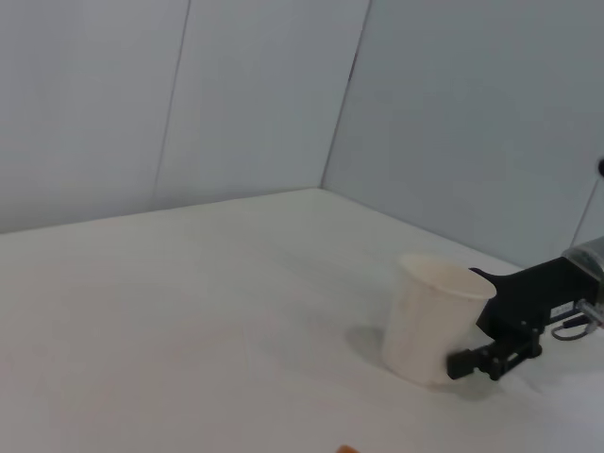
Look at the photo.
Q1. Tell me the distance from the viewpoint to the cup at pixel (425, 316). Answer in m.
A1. 0.412m.

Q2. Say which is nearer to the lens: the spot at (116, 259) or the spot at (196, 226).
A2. The spot at (116, 259).

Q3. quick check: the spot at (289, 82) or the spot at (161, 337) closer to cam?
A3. The spot at (161, 337).

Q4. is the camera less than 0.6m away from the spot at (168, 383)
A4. Yes.

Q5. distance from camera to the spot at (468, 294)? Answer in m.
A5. 0.400m.

